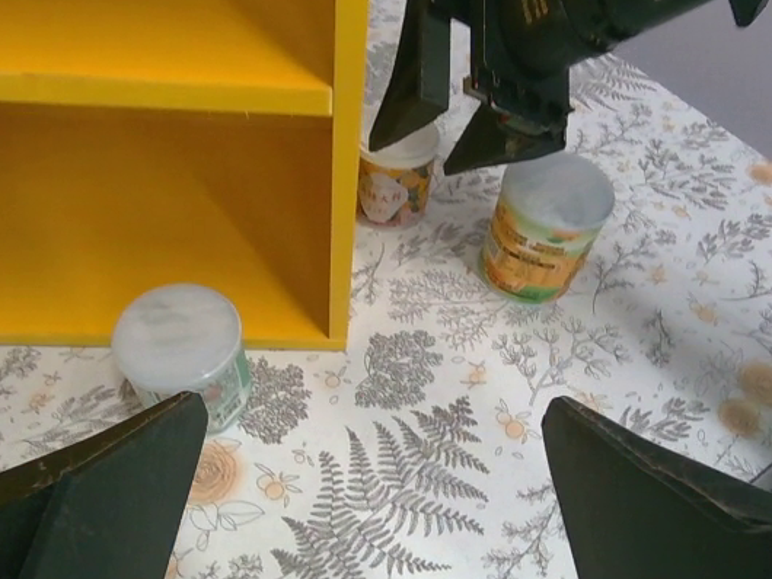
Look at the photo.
**Question:** Placing a thin print of this photo face up on a lightbox and looking down, which side would the white lid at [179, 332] appear on: left or right?
A: left
B: right
**Answer:** A

**Question:** If the gripper is at the image centre, which way, right or left, must it move in the image to get away from the white lid?
A: left
B: right
**Answer:** B

